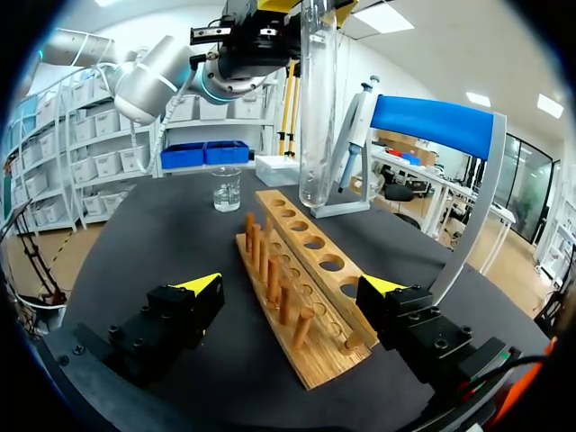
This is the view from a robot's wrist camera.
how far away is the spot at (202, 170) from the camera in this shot Roughly 176.9 cm from the viewpoint.
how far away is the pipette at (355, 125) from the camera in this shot Roughly 28.3 cm from the viewpoint.
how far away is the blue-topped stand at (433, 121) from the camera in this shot Roughly 19.0 cm from the viewpoint.
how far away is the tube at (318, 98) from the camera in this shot Roughly 9.5 cm from the viewpoint.
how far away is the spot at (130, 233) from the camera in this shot Roughly 26.9 cm from the viewpoint.
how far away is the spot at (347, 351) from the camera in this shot Roughly 12.7 cm from the viewpoint.
